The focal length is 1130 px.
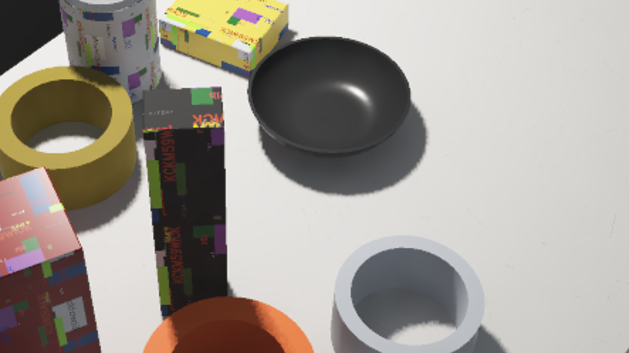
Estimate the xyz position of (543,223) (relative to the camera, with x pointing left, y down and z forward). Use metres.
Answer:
(-0.167, 0.034, 0.849)

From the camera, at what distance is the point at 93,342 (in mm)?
612

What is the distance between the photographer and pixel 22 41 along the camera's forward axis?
56.21 inches

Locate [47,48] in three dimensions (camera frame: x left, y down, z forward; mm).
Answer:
(227, -109, 945)

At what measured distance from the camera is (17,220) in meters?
0.558

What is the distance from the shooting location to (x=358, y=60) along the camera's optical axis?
923 mm

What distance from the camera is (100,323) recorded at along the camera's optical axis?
2.536 ft

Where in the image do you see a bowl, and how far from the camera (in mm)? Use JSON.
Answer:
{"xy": [328, 97], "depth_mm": 917}

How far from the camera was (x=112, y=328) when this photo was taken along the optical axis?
771 mm

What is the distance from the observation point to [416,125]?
907 mm

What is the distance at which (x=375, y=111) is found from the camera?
906 mm
